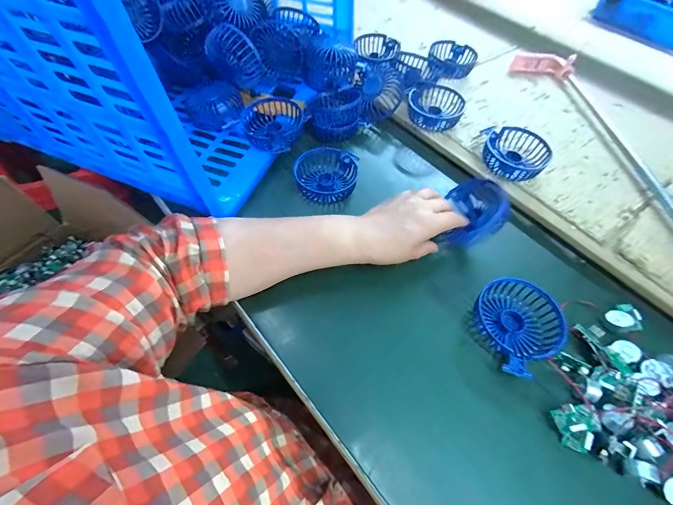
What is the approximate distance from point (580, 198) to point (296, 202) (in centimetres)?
40.4

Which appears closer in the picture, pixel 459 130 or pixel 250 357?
pixel 459 130

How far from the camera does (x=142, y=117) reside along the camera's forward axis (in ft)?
1.018

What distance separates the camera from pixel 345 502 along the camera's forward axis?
14.27 inches

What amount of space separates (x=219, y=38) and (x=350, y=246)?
15.29 inches

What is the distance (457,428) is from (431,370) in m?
0.059

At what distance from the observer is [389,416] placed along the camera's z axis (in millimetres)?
342

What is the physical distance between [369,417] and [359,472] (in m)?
0.058

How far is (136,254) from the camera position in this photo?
302 millimetres

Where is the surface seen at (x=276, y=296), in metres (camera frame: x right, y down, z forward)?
(-0.069, 0.050, 0.368)

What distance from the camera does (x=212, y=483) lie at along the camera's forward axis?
230mm

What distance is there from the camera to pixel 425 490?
300 millimetres

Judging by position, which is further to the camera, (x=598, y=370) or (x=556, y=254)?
(x=556, y=254)

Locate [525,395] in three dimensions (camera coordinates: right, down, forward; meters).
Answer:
(0.195, 0.148, 0.330)

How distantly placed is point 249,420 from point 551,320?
13.36 inches

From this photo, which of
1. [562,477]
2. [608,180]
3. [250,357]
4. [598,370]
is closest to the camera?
[562,477]

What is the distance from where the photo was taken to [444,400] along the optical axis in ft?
1.118

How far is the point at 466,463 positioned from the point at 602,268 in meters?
0.300

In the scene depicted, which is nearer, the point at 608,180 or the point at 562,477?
the point at 562,477

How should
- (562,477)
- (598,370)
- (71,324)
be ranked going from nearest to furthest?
(71,324)
(562,477)
(598,370)

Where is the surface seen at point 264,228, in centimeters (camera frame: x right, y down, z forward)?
(-7.9, -2.6, 35.1)

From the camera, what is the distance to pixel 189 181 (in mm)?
379

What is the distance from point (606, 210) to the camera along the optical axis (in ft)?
1.449
